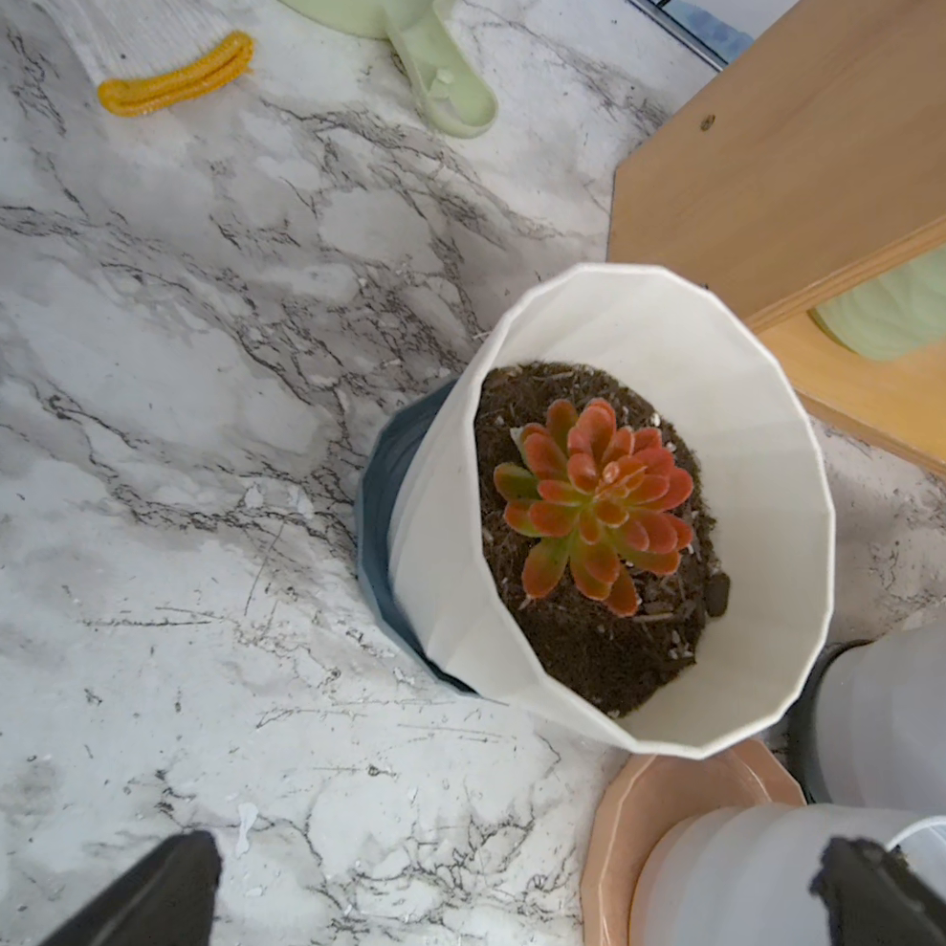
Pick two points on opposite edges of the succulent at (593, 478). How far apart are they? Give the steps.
Actual span ≈ 6.0 cm
Edge pixels: (593, 400), (593, 599)
Apparent span = 599 − 400 = 199 px
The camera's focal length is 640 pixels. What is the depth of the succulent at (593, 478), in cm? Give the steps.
Depth = focal length × actual span / apparent span = 640 × 6.0 / 199 = 19.3 cm
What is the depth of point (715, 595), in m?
0.25
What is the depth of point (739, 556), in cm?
24.8
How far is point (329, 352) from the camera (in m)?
0.28
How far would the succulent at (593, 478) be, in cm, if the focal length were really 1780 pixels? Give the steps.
Depth = focal length × actual span / apparent span = 1780 × 6.0 / 199 = 53.7 cm
